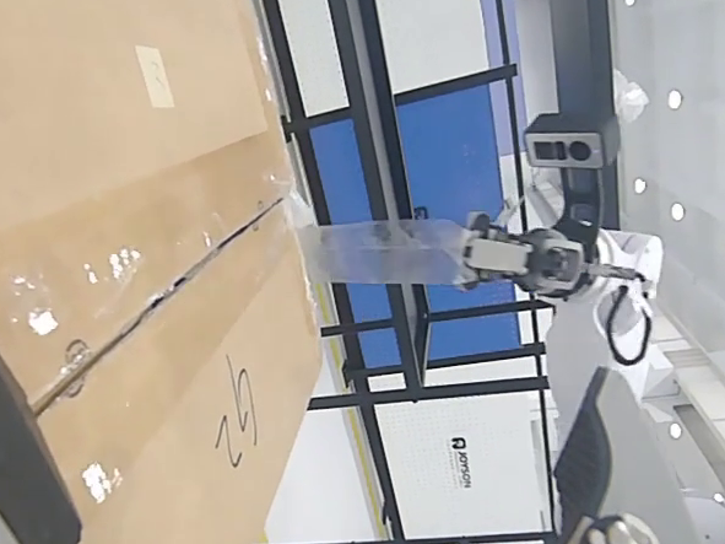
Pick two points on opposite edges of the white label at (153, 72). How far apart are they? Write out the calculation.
Real size ≈ 2.1 cm
Opposite edges: (146, 47), (164, 108)
Apparent size = √((164 − 146)² + (108 − 47)²) = 64 px
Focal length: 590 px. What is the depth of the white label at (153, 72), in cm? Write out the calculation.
Depth = focal length × real size / apparent size = 590 × 2.1 / 64 = 19.4 cm
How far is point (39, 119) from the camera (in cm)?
14.5
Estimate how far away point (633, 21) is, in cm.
524.7
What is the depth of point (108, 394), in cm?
16.0
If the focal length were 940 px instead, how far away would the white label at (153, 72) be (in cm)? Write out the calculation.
Depth = focal length × real size / apparent size = 940 × 2.1 / 64 = 30.8 cm
